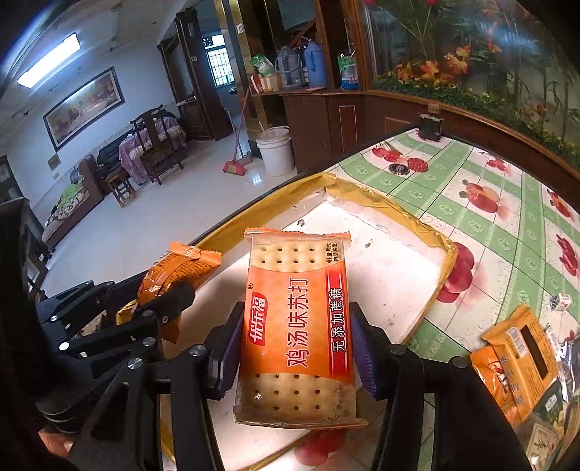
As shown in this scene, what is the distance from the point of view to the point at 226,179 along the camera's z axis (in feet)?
6.837

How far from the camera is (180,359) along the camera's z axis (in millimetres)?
67

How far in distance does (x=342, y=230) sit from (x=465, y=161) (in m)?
0.351

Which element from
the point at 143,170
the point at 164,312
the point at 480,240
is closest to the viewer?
the point at 164,312

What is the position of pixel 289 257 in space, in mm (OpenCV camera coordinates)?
(-4, 5, 126)

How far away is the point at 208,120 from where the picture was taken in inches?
116.00

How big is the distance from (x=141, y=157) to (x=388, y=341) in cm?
316.6

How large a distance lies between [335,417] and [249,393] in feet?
0.132

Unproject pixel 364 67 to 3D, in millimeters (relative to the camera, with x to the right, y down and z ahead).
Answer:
(403, -1069, 939)

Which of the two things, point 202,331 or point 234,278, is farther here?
point 234,278

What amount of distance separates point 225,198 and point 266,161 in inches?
19.11

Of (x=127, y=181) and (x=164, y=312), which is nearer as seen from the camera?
(x=164, y=312)

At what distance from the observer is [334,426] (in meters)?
0.076

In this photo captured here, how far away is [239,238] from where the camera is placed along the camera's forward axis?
238 mm

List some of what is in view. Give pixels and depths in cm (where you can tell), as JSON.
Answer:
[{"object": "tray", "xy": [384, 236], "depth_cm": 23.4}, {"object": "orange soda cracker pack", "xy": [297, 315], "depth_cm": 10.6}, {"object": "green fruit-print cloth", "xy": [508, 202]}]

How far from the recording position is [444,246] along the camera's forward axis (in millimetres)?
175

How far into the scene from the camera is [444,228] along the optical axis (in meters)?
0.231

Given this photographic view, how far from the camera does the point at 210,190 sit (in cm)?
200.9
